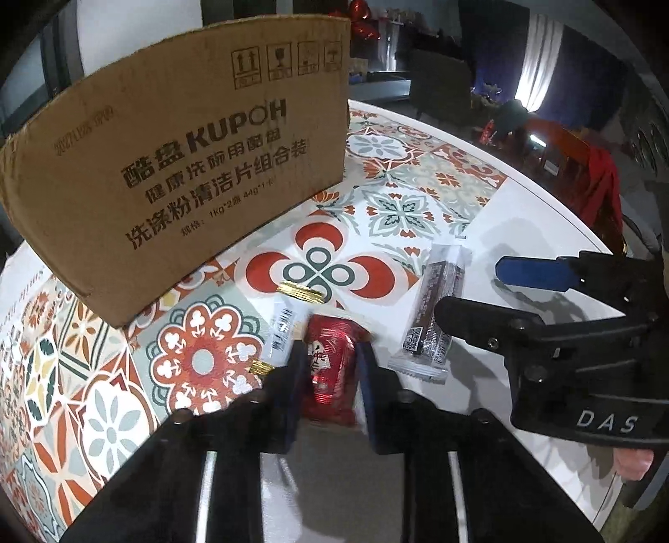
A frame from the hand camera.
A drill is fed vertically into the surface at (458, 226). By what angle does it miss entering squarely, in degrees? 0
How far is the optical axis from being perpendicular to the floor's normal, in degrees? 53
